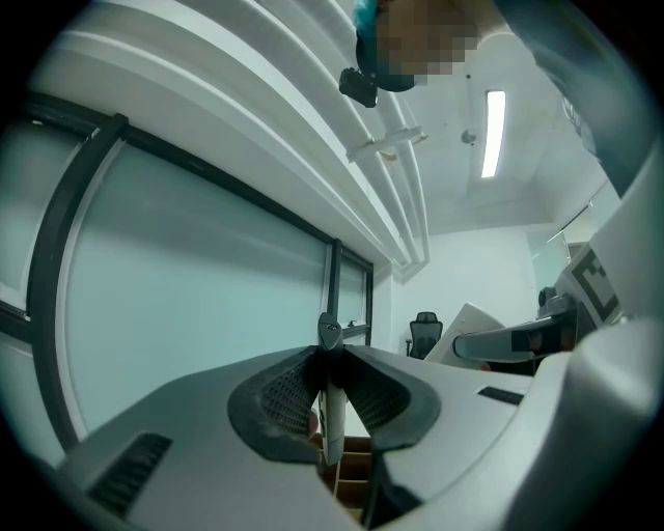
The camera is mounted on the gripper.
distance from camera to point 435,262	2538 millimeters
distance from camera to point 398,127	588 millimeters
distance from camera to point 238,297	766 millimeters
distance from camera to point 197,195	610 millimeters
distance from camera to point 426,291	2498 millimeters
